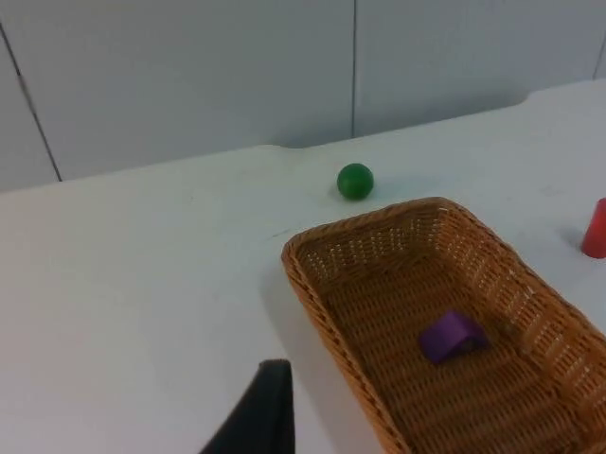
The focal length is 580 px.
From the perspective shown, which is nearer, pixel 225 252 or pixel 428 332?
pixel 428 332

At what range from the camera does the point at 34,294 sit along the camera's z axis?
60.3 cm

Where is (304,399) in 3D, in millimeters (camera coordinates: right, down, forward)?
(-2, 138, 493)

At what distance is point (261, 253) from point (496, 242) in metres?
0.25

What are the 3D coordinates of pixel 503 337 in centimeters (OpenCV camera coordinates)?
(17.9, 9.1, 53.4)

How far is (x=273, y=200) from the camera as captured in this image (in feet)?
2.34

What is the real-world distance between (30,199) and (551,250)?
0.62 meters

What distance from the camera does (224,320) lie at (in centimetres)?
56.6

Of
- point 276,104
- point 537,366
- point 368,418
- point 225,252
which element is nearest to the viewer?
point 368,418

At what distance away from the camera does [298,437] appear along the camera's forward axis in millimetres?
466

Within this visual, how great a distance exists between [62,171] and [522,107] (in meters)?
0.66

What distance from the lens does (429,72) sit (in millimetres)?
832

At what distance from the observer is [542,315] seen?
1.649ft

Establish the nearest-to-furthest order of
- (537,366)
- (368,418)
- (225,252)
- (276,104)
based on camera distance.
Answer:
1. (368,418)
2. (537,366)
3. (225,252)
4. (276,104)

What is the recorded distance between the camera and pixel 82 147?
74.6cm

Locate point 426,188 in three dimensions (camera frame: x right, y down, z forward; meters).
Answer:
(0.149, -0.061, 0.724)

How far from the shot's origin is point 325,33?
746 mm

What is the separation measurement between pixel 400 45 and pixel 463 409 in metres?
0.51

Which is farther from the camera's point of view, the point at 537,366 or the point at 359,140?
the point at 359,140

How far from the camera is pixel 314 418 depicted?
48.0 cm

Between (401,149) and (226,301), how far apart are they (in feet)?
1.15

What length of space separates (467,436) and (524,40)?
24.39 inches
